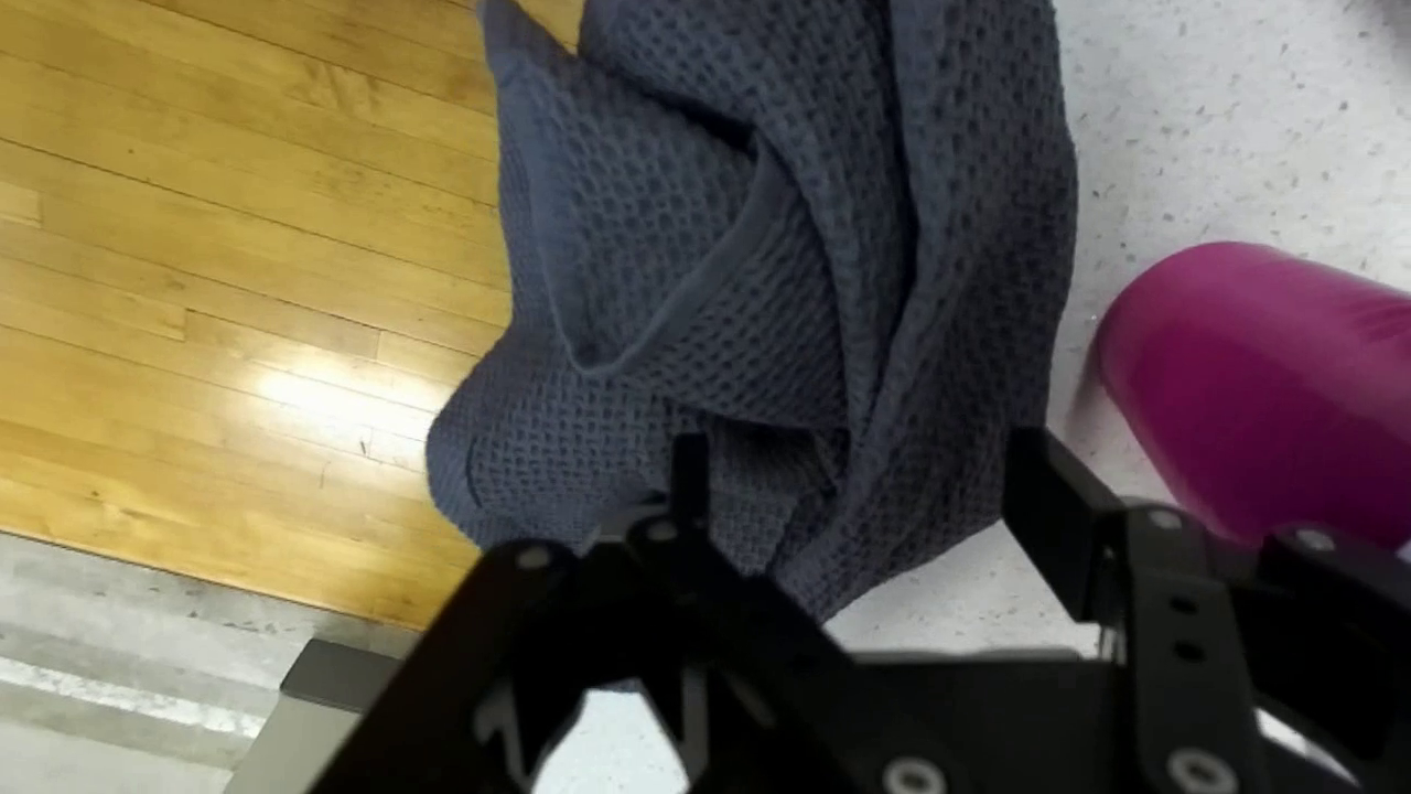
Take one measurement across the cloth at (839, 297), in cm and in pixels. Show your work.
Physical span ~ 14.4 cm
Edge pixels: (509, 257), (1055, 324)
Apparent span = sqrt((1055 - 509)**2 + (324 - 257)**2) = 550 px
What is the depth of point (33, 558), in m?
1.38
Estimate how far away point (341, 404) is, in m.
1.24
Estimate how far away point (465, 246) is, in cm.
111.8
